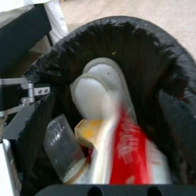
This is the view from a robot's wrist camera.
- Looking at this photo, what's the depth of the point at column 29, row 10? No need to be exact. Spell it out.
- Seven hundred eighty-six millimetres.
- Tell me the distance between the camera and the point at column 173, row 14. No need to be exact. Spell it out.
- One thousand one millimetres.
- how far away is the point at column 168, row 19 from the camera in this shot
No need to be exact. Spell it out.
- Nine hundred seventy-one millimetres.
- depth check: the point at column 37, row 51 vs the point at column 69, row 23, which is farther
- The point at column 69, row 23.
- Can you tell how far the point at column 30, row 9 is from the camera? No need to be exact. Spell it out.
- Seven hundred eighty-nine millimetres.
- What is the depth value of the point at column 62, row 60? No need to be exact. Spell it out.
- Two hundred forty-five millimetres.
- Can you measure the point at column 168, row 19 to the point at column 173, row 14? No need to be exact. Spell it out.
- Seventy-six millimetres.
